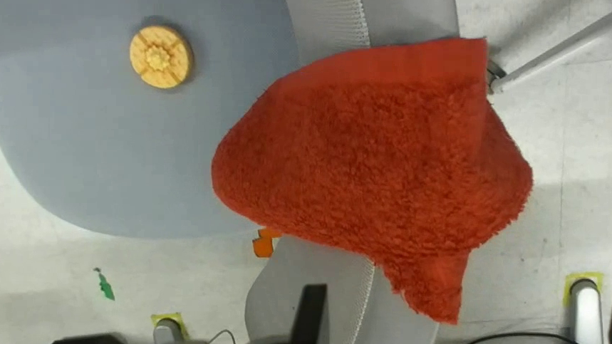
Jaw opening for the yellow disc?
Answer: I'd put it at 73 millimeters.
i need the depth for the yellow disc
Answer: Approximately 626 millimeters.
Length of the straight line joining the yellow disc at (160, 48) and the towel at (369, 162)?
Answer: Around 489 millimeters, point to point.
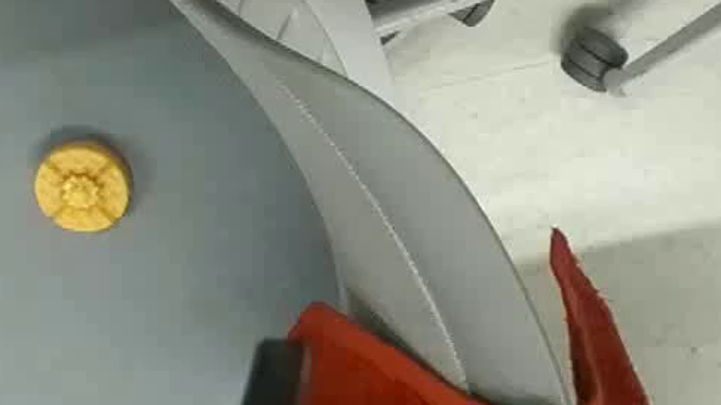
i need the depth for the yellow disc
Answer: Approximately 828 millimeters.
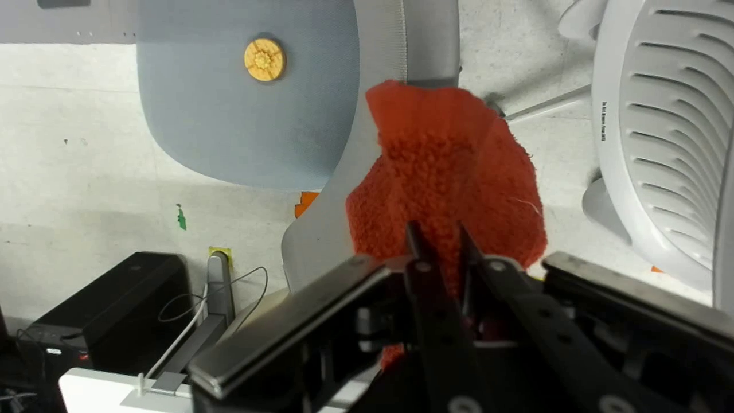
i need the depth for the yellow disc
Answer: Approximately 734 millimeters.
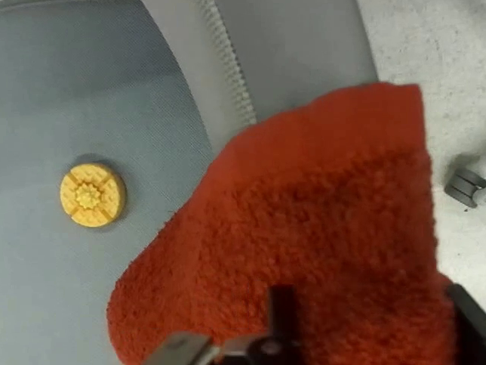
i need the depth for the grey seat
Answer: Approximately 606 millimeters.
